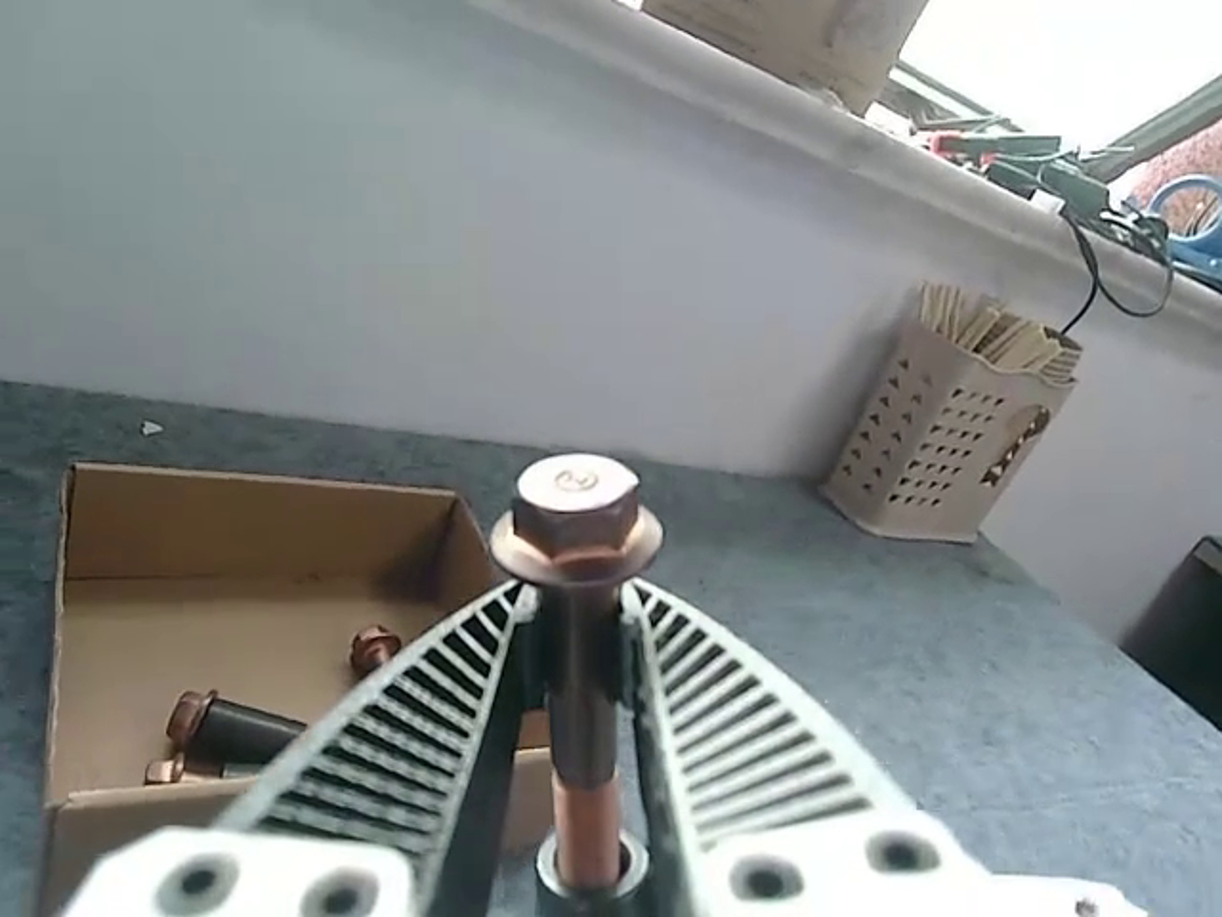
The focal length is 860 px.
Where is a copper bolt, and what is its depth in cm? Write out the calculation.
Position in the image: (375, 644)
Edge pixels: (352, 664), (390, 632)
Apparent size = √((390 − 352)² + (664 − 632)²) = 50 px
Physical size ≈ 1.9 cm
Depth = focal length × physical size ÷ apparent size = 860 × 1.9 ÷ 50 = 32.7 cm
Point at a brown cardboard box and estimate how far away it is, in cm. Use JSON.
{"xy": [235, 583], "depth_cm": 36.1}
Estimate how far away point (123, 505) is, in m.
0.322
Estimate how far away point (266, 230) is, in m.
0.436
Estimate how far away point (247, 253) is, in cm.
43.8
